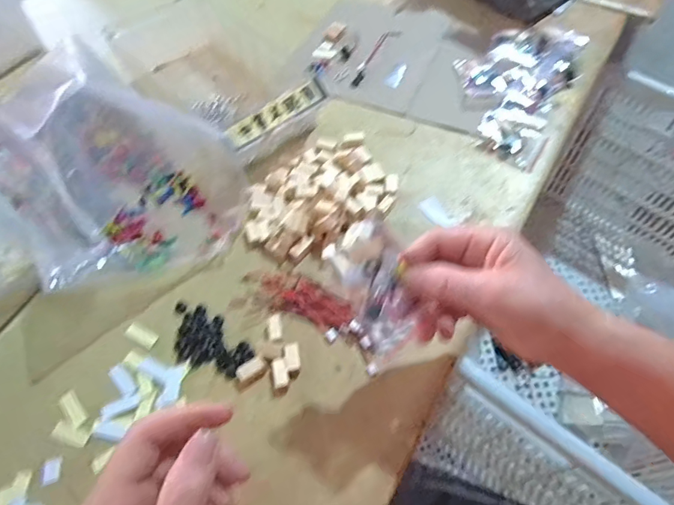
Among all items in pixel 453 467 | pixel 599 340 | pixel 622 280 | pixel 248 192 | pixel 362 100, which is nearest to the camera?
pixel 599 340

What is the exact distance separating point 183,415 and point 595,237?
91.2 cm

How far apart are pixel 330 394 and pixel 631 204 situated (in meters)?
0.802

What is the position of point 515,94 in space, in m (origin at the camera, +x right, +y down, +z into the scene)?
(0.213, -0.188, 0.510)

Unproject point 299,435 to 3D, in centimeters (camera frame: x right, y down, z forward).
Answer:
(-2.8, 13.7, 33.0)

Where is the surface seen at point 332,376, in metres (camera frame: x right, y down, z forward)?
(-0.003, 0.098, 0.351)

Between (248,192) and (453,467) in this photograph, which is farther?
(453,467)

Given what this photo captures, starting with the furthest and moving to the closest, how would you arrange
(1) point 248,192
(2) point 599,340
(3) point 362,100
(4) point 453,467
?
1. (4) point 453,467
2. (3) point 362,100
3. (1) point 248,192
4. (2) point 599,340

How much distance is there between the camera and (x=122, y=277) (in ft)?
1.246

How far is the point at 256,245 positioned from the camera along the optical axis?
1.363 feet

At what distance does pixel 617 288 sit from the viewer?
0.818 metres

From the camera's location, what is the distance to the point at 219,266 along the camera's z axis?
409mm

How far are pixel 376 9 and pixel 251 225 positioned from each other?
15.98 inches

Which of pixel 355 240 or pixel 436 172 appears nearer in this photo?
pixel 355 240

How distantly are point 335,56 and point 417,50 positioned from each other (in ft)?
0.362

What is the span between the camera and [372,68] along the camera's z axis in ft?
1.829

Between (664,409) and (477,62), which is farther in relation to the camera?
(477,62)

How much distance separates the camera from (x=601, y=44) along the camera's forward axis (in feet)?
1.882

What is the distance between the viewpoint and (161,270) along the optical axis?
400mm

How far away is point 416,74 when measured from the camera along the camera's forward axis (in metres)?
0.555

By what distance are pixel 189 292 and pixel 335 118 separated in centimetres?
25.4

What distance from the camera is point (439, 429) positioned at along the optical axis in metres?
0.686

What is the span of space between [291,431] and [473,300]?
0.568 ft
